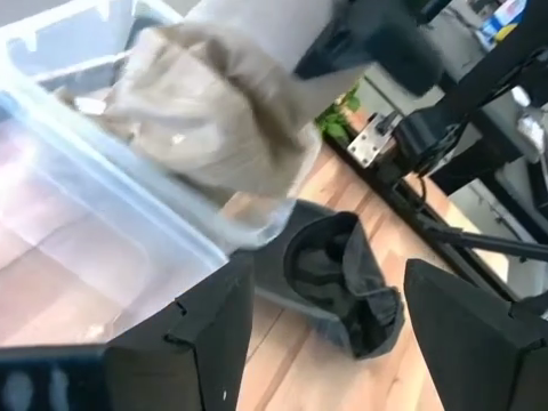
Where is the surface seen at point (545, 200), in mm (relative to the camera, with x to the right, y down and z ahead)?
(647, -12, 830)

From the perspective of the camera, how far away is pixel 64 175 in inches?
16.68

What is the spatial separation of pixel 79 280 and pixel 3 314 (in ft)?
0.209

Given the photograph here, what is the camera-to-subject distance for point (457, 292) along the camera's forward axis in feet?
0.258

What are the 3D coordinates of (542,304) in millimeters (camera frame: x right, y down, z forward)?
(481, 177, 620)

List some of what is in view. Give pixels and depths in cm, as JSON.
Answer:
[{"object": "tan hat", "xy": [218, 109], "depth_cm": 30.6}]

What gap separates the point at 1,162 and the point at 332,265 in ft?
1.309

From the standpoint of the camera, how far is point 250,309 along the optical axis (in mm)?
99

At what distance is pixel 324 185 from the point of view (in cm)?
63.2

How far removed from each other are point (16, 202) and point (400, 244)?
56.2cm

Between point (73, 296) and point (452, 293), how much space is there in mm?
379

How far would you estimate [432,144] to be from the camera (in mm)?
552

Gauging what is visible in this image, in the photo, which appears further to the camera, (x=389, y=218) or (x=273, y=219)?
(x=389, y=218)

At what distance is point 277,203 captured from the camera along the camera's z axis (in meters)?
0.394

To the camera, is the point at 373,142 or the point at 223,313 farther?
the point at 373,142

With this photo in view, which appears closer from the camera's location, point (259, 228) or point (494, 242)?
point (259, 228)

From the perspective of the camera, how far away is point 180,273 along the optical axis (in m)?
0.437

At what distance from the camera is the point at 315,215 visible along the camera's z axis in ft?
1.693
